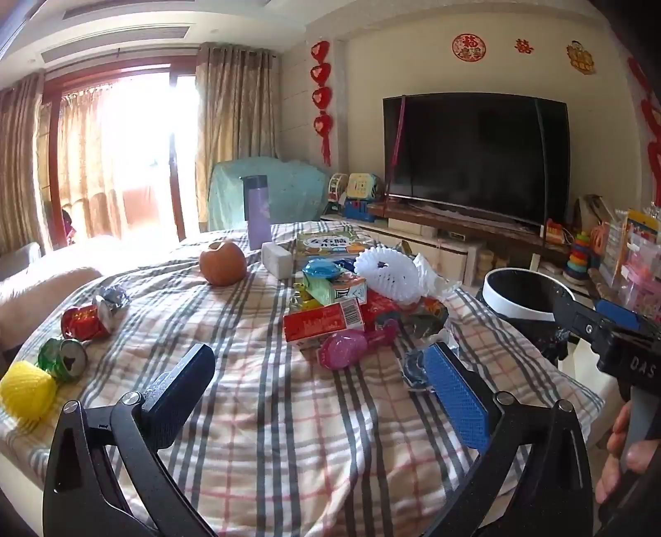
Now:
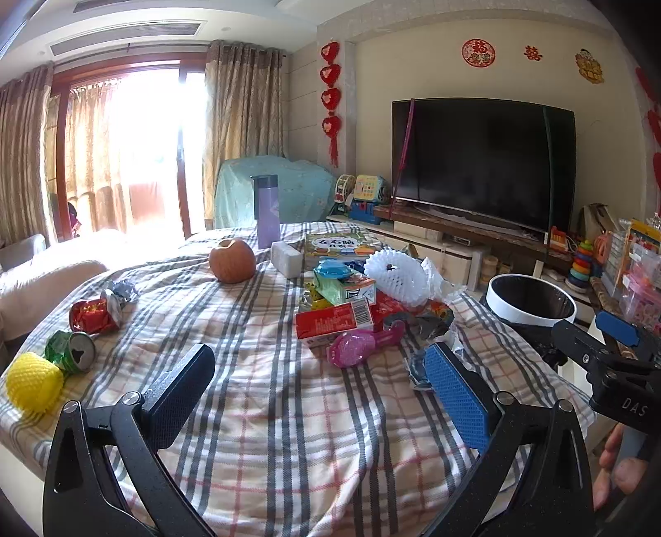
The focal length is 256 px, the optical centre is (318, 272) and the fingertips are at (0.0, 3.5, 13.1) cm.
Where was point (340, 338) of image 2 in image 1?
[329, 339]
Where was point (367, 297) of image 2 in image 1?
[357, 296]
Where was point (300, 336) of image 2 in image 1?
[289, 338]
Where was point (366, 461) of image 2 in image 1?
[358, 467]
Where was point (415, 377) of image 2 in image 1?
[408, 378]
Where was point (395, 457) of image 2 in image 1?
[389, 462]
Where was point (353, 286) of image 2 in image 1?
[342, 285]
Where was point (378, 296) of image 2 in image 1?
[369, 295]
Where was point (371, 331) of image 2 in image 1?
[362, 332]
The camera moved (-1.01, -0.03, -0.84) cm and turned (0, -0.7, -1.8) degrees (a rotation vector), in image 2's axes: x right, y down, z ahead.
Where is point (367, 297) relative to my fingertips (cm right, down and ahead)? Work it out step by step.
Match in image 1: (357, 296)
Lens distortion: small
Corrected for the turn = (357, 296) rotated by (0, 0.7, 1.8) degrees = (359, 297)
Parallax in x = 359 - 367 = -8 px, too small to triangulate
Depth by eye ≈ 30.0 cm
Right of the camera ≈ 5.9 cm
Down from the camera ≈ 3.0 cm
Offset = (right, down, depth) - fingertips = (5.9, 3.0, 30.0) - (0.0, 3.5, 13.1) = (5.9, -0.5, 16.9) cm
If I closed now, would that point be between the fingertips? no
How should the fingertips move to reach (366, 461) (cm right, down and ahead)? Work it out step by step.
Match in image 1: (358, 467)
Lens distortion: too large to triangulate
Depth by eye ≈ 15.2 cm
Right of the camera ≈ 3.7 cm
Down from the camera ≈ 14.3 cm
Offset = (right, down, depth) - fingertips = (3.7, 14.3, 15.2) - (0.0, 3.5, 13.1) = (3.7, 10.8, 2.1) cm
If I closed now, would that point be between the fingertips? no
